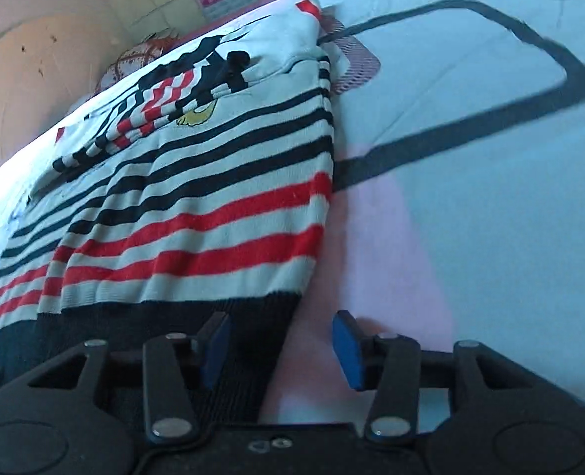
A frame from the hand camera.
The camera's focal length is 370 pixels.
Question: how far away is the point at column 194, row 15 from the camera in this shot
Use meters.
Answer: 2.381

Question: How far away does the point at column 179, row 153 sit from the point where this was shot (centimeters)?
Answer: 31.8

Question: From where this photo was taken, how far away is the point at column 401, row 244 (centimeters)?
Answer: 17.5

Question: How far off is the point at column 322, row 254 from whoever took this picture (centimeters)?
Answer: 19.1

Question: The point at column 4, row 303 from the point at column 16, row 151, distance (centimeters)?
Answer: 131.9

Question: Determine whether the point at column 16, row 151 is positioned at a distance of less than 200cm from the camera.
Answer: Yes

